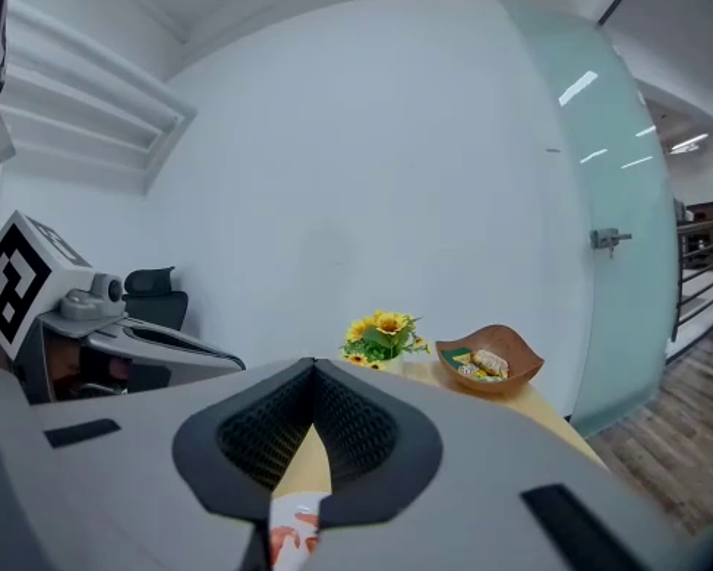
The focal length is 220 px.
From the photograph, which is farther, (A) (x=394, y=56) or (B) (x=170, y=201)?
(B) (x=170, y=201)

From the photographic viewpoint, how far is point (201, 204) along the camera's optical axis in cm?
95.3

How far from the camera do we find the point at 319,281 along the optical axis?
0.94 metres

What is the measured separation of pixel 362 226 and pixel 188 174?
105.0 cm

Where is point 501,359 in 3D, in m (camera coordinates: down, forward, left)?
(0.177, 0.483, -0.342)

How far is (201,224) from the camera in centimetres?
97.1

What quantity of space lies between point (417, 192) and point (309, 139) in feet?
1.74

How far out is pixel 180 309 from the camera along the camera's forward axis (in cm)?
90.3

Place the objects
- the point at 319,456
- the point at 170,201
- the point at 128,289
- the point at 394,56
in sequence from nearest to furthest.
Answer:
the point at 319,456
the point at 394,56
the point at 128,289
the point at 170,201

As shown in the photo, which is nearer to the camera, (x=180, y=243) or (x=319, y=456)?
(x=319, y=456)

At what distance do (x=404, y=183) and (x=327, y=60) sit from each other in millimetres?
762

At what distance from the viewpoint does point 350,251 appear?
2.958ft

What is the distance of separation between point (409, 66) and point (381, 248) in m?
0.86

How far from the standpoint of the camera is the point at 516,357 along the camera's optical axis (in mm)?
483

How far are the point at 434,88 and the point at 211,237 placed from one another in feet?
4.27

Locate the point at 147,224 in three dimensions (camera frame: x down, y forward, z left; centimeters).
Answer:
(-36.6, 101.8, 135.4)

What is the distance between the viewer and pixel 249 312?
1.01 m

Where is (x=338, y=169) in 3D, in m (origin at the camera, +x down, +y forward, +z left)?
(-0.489, 0.850, 0.064)

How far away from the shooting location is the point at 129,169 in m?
0.86

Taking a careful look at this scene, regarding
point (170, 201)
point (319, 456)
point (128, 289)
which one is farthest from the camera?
point (170, 201)

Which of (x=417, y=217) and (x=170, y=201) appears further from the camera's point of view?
(x=170, y=201)

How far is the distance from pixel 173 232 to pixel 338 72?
4.142ft

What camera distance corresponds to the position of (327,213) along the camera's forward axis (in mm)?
887
